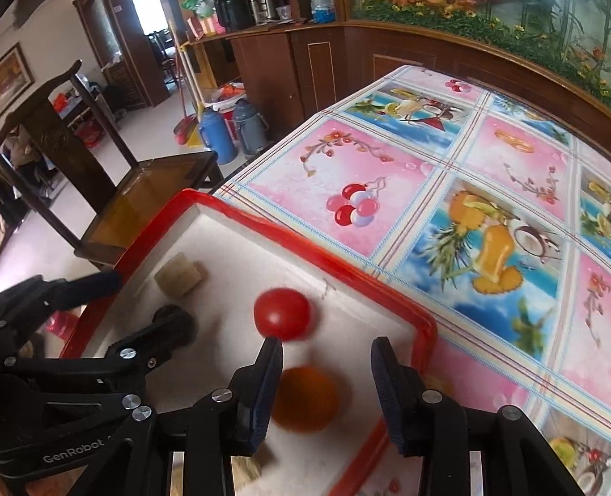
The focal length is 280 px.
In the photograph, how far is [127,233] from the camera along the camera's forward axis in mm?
638

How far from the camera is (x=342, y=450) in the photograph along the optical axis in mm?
116

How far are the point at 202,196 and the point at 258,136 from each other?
1344 mm

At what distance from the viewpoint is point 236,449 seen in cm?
6.1

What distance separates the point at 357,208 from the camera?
20.8cm

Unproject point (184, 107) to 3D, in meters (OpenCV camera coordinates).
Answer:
(-0.944, -1.111, 1.797)

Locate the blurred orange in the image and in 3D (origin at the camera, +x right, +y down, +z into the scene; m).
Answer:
[308, 399], at (0.001, 0.070, 0.115)

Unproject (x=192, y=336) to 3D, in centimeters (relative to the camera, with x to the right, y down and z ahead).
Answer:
(-7.3, 5.5, 15.9)

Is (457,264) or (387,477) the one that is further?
(457,264)

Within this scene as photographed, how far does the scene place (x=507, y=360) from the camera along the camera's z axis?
0.125m

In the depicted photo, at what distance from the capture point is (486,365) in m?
0.127

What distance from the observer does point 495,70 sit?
652 mm

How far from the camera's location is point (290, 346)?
0.151 metres

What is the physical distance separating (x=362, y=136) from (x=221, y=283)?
0.192 m

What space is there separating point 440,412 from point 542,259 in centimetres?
18.2

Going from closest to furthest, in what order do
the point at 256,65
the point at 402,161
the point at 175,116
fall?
the point at 402,161 < the point at 256,65 < the point at 175,116

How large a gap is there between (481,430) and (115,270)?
0.221m

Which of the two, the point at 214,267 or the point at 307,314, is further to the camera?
the point at 214,267
